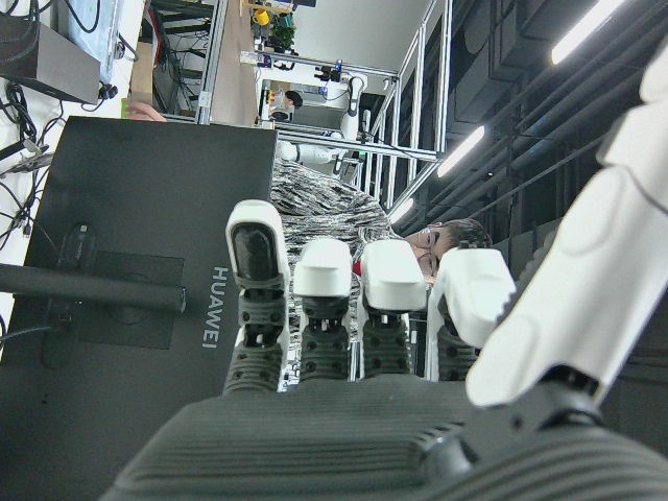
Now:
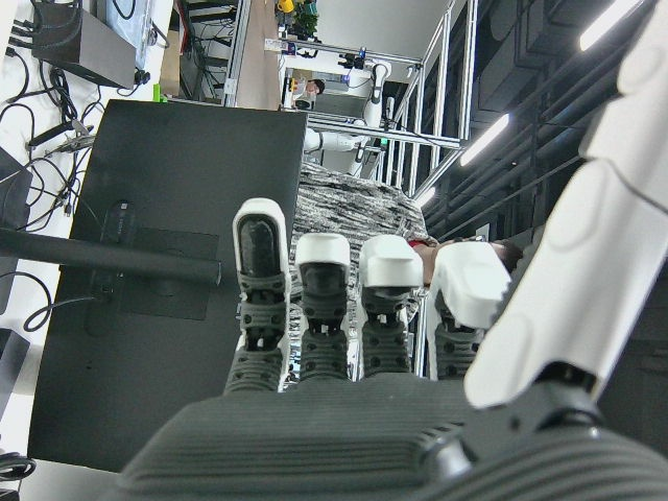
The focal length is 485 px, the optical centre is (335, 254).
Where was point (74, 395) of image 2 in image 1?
[29, 432]
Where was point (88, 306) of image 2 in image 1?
[44, 336]
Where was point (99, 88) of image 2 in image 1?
[62, 103]
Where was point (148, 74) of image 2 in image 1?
[115, 88]
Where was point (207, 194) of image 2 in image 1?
[172, 215]
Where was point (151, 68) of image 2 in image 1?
[119, 82]
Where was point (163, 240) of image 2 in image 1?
[125, 264]
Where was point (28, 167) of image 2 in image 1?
out of view
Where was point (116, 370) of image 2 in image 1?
[74, 404]
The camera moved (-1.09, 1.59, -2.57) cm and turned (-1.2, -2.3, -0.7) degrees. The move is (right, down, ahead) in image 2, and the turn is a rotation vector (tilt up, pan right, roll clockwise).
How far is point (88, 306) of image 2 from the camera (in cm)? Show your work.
In image 1: (44, 336)
Lens distortion: small
With the camera's turn undone = (44, 336) rotated by (1.2, 2.3, 0.7) degrees = (70, 320)
Disparity in x = 70 − 88 = -18 px
Pixels from centre = 70 − 335 = -265 px
Depth = (focal length × move right − pixels from centre × move ahead) ÷ disparity = (485 × (-1.09) − (-265) × (-2.57)) ÷ (-18) = (-528.65 − 681.05) ÷ (-18) = -1209.7 ÷ (-18) = 67.2 cm
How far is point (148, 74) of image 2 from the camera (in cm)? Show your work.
In image 1: (115, 88)
Lens distortion: small
With the camera's turn undone = (115, 88) rotated by (1.2, 2.3, 0.7) degrees = (139, 77)
Disparity in x = 139 − 148 = -9 px, too small to triangulate
Depth by eye ≈ 111.4 cm
